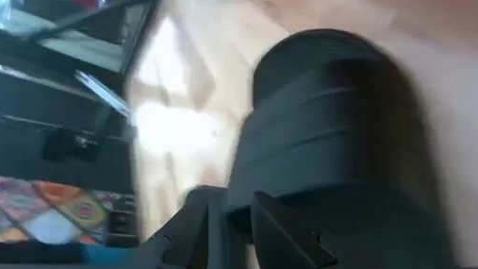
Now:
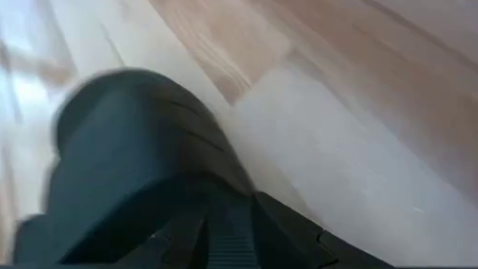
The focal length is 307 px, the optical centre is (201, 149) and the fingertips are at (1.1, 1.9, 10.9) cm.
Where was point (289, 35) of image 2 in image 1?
[389, 7]
